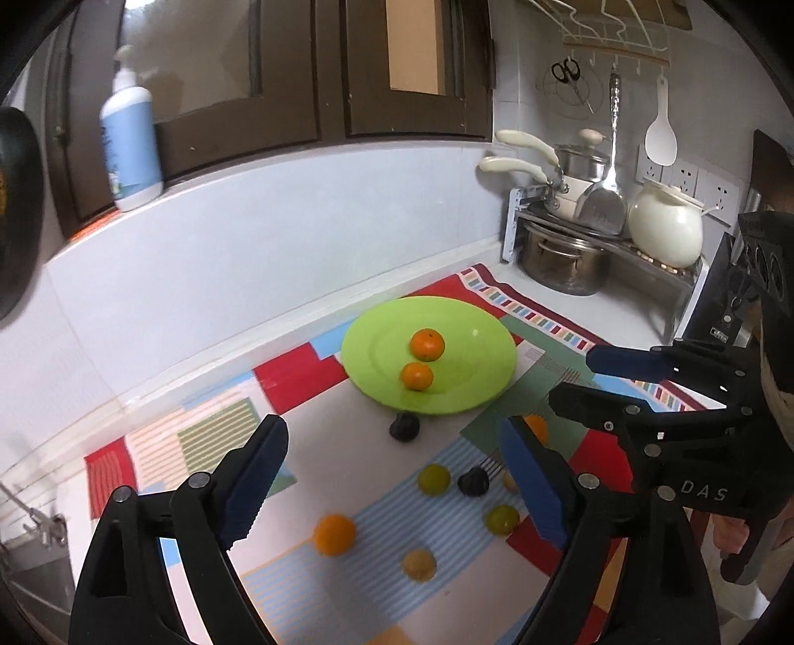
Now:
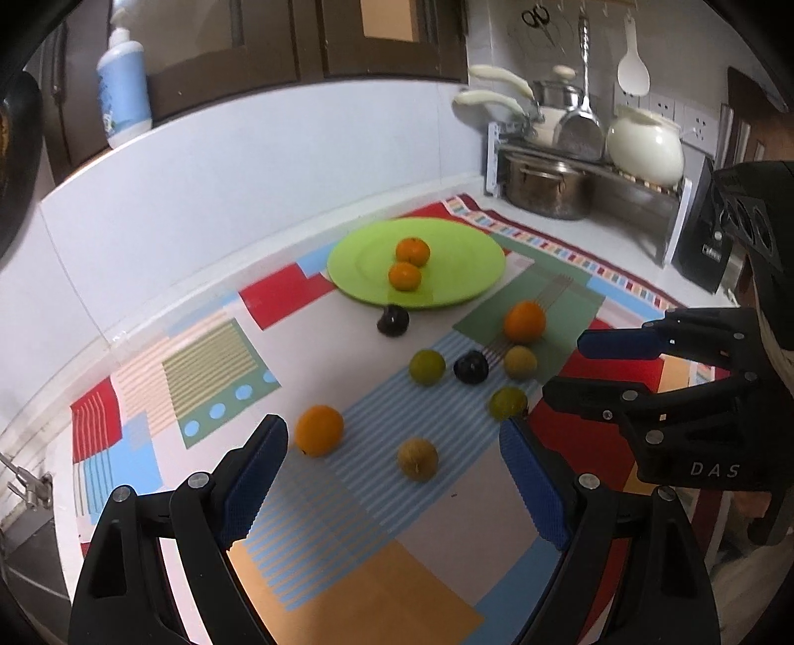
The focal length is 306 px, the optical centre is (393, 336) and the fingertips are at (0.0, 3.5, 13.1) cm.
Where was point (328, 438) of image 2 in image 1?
[341, 539]
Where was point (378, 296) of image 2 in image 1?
[391, 398]
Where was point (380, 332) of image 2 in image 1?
[391, 436]
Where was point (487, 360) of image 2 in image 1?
[488, 473]
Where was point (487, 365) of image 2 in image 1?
[487, 479]
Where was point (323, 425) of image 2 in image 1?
[336, 528]
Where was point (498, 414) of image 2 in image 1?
[492, 528]
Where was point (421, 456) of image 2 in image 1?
[422, 560]
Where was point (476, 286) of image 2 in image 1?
[487, 391]
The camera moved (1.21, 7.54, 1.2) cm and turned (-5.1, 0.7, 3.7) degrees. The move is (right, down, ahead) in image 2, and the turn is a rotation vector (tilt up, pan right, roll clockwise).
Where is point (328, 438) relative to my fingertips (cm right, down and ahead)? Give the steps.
Same point in image 1: (341, 539)
Lens distortion: too large to triangulate
Estimated depth ≈ 19.1 cm
Right of the camera ≈ -4.3 cm
Down from the camera ≈ 6.7 cm
Offset = (right, down, depth) - fingertips = (-4.3, 6.7, 19.1) - (0.0, 3.5, 13.1) = (-4.3, 3.2, 6.0) cm
Between the fingers? no
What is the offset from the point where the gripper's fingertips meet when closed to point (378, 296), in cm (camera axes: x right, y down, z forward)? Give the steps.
Same point in image 1: (391, 398)
Lens distortion: small
With the camera's turn undone = (391, 398) rotated by (5.1, -0.7, -3.7) degrees = (390, 370)
Shift in y = 370 - 296 = 74 px
Pixels from centre = 370 - 336 = 34 px
Depth = (focal length * move down - pixels from centre * move ahead) / shift = (306 * 7.54 - 34 * 1.2) / 74 = (2307.24 - 40.8) / 74 = 2266.44 / 74 = 30.6 cm
Right of the camera = (x - centre x) * depth / focal length = (378 - 393) * 30.6 / 306 = -1.5 cm
Down from the camera = (y - centre y) * depth / focal length = (296 - 336) * 30.6 / 306 = -4.0 cm
Offset = (right, down, depth) - fingertips = (-1.5, -4.0, 30.6) - (0.0, 3.5, 13.1) = (-1.5, -7.5, 17.5) cm
Between the fingers? no
